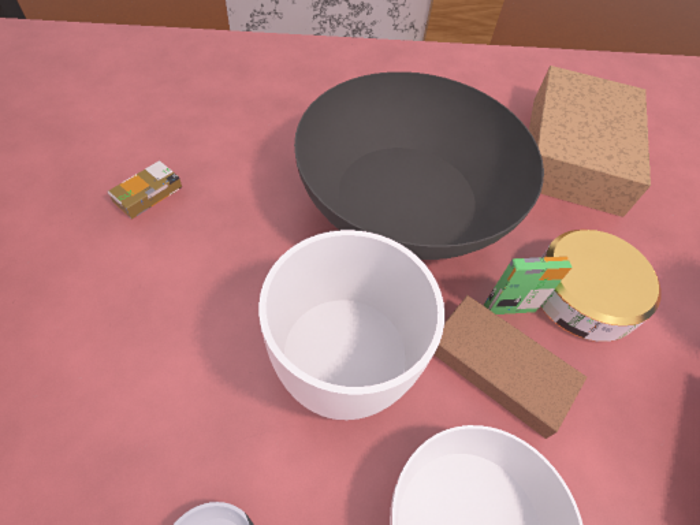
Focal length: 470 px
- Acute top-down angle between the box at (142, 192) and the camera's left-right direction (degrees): 49
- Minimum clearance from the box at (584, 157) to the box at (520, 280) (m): 0.121
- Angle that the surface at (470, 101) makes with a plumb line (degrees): 14
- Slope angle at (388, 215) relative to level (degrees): 0
